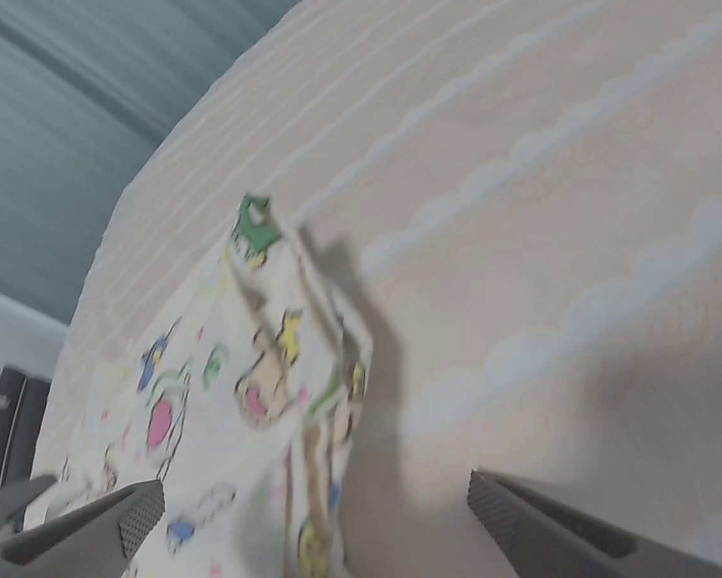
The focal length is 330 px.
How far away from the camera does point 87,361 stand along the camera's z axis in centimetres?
38.0

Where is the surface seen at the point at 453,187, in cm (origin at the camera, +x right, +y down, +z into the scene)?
(4.4, -4.8, 15.3)

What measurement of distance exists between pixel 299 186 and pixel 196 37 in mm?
1367

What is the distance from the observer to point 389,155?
0.630ft

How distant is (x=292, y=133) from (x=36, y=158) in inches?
66.18

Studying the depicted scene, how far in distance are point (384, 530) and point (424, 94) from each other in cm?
23.8

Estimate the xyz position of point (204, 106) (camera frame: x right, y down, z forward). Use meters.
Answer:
(-0.403, -0.506, 0.774)

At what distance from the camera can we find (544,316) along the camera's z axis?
0.340ft

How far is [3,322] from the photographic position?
51.37 inches

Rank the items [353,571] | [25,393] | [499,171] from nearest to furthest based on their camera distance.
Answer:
1. [353,571]
2. [499,171]
3. [25,393]

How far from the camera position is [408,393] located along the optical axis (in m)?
0.116

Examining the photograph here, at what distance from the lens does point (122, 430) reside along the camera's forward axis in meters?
0.168

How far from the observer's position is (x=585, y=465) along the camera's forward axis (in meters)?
0.076

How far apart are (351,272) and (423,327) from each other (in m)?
0.052

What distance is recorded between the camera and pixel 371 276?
6.04 inches

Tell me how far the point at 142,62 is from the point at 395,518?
1.626 m

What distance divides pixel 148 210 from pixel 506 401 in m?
0.674

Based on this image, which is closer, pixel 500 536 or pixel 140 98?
pixel 500 536

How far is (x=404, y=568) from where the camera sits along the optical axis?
83mm

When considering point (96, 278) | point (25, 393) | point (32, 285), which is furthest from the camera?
point (32, 285)

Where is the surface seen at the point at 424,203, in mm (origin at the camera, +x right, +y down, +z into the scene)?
(31, -41, 158)

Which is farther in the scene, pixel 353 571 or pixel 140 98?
pixel 140 98

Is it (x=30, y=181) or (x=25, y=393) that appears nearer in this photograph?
(x=30, y=181)
